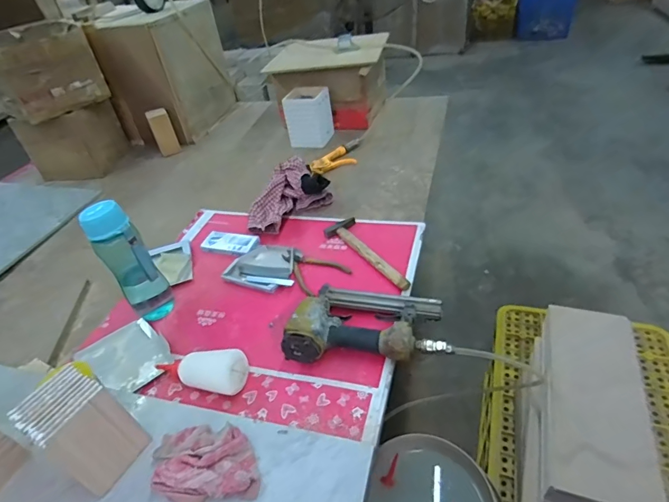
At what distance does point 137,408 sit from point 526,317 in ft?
3.17

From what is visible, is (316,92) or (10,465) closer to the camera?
(10,465)

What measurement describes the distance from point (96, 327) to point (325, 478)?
0.55 metres

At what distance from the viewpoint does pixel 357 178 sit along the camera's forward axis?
1084mm

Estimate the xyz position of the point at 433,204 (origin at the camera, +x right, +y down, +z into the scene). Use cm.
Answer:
(49.2, -23.2, 208.6)

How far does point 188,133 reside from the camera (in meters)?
1.40

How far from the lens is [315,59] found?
4.312 ft

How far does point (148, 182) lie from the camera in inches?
47.22

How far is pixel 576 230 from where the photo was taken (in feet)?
6.54

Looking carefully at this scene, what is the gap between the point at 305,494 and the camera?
0.50 metres

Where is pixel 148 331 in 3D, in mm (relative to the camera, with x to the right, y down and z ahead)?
(-338, 147, 764)

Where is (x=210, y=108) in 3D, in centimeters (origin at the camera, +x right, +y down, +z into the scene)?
(-43.4, -49.9, 147.3)

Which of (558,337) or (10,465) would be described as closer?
(10,465)

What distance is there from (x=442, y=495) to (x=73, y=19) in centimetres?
161.2

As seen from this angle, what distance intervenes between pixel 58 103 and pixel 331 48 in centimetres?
79.8

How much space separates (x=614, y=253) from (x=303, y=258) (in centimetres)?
146.0

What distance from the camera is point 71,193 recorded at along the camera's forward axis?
120.5cm

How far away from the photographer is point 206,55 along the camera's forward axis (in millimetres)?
1414

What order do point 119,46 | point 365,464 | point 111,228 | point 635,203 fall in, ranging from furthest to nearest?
point 635,203 → point 119,46 → point 111,228 → point 365,464

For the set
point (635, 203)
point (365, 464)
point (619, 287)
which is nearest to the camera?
point (365, 464)

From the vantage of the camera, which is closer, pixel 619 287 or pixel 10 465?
pixel 10 465

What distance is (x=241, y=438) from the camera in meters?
0.56

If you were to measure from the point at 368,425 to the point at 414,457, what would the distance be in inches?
14.41
